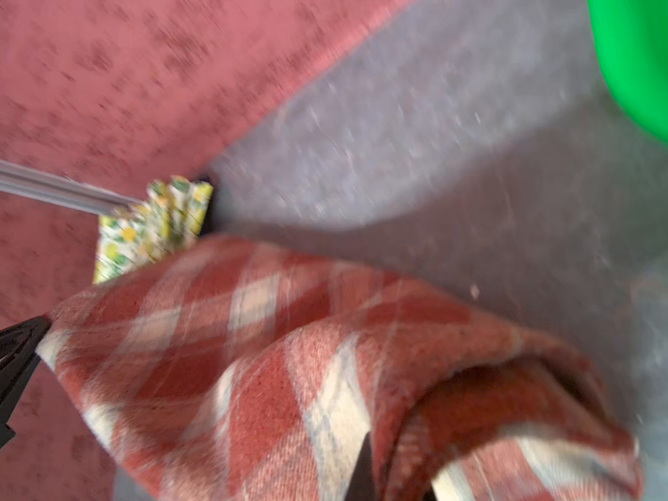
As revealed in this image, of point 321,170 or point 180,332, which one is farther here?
point 321,170

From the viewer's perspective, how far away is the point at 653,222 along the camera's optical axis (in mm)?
165

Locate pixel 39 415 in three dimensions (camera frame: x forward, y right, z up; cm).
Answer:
(62.5, -47.4, -25.4)

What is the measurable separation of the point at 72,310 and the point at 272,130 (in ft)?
0.94

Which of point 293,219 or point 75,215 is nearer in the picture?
point 293,219

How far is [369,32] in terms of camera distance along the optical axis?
1.222 ft

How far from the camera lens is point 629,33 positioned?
4.46 inches

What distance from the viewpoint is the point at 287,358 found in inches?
7.29

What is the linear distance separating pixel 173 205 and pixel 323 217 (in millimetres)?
264

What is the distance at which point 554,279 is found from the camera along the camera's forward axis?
19.6 centimetres

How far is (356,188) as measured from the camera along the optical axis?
339 mm

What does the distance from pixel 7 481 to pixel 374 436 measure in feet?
2.51

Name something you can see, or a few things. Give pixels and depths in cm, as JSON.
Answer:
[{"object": "folded lemon-print skirt", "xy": [148, 226], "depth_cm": 54.8}]

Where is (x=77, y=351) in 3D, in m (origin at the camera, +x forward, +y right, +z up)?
(0.321, -0.214, -0.081)

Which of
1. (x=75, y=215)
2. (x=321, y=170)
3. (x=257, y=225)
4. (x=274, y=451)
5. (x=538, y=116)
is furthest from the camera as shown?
(x=75, y=215)

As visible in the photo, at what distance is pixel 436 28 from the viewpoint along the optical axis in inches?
12.02

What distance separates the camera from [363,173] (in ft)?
1.10

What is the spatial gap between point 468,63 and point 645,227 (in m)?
0.18
